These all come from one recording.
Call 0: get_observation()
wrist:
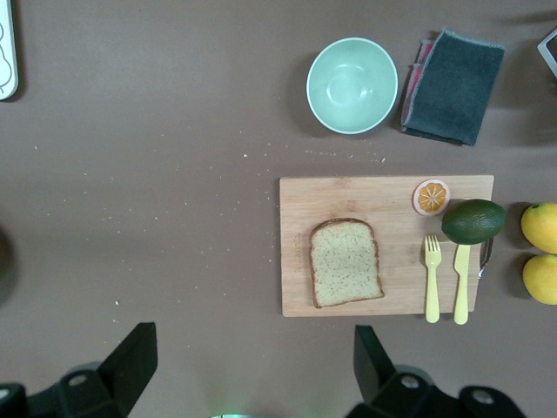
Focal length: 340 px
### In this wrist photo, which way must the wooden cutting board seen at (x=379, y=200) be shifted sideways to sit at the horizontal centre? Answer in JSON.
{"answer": "left"}

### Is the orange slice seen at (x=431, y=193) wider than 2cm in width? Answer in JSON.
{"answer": true}

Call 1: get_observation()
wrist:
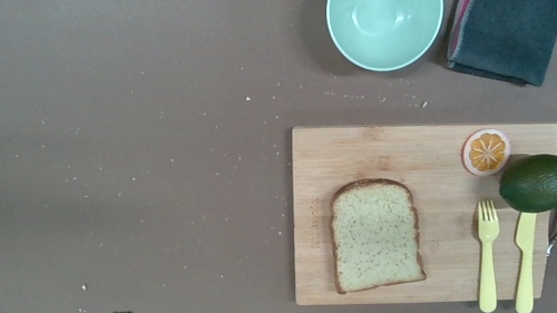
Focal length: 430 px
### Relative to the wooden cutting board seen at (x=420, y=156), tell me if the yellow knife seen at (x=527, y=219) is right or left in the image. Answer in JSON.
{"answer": "right"}

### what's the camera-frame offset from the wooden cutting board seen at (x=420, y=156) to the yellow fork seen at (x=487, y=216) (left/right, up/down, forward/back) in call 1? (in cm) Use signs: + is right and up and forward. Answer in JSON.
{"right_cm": 8.7, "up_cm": -7.4, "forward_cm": 1.2}

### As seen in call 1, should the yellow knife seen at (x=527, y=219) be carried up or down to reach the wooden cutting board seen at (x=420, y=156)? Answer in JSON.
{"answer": "up"}

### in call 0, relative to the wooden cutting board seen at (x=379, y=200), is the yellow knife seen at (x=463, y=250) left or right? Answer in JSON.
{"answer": "right"}

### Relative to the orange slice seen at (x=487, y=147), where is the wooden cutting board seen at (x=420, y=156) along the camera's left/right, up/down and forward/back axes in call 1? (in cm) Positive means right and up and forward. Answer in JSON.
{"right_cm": -7.8, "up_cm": -1.1, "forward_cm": 0.7}

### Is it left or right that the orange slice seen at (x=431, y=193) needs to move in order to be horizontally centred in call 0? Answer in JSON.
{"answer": "left"}

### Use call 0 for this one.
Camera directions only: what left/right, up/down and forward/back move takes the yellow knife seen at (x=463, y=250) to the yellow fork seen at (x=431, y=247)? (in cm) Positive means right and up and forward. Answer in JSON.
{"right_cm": -5.4, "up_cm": 0.5, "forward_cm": -0.7}

